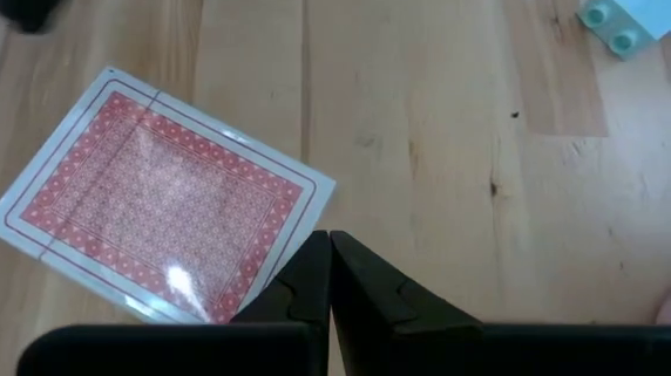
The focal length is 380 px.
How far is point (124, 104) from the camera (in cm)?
14.9
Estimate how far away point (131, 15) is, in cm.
16.0
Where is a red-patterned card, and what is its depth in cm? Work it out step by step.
Position in the image: (156, 204)
Edge pixels: (109, 299), (206, 116)
Size in pixels = √((206 - 109)² + (299 - 116)²) = 207 px
Physical size ≈ 7.5 cm
Distance from the camera = focal length · physical size / size in pixels = 380 · 7.5 / 207 = 13.8 cm
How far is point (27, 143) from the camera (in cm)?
14.3
